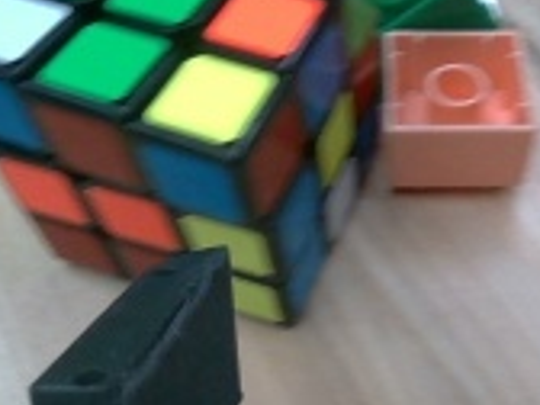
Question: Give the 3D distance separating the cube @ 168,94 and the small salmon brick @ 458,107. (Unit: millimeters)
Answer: 68 millimeters

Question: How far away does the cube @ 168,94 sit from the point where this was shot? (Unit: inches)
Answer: 4 inches

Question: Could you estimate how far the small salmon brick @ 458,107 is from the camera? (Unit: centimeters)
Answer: 15 centimeters

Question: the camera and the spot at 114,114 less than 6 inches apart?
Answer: Yes

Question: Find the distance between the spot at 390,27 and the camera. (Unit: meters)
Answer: 0.17 meters

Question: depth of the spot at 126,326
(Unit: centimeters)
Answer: 8 centimeters

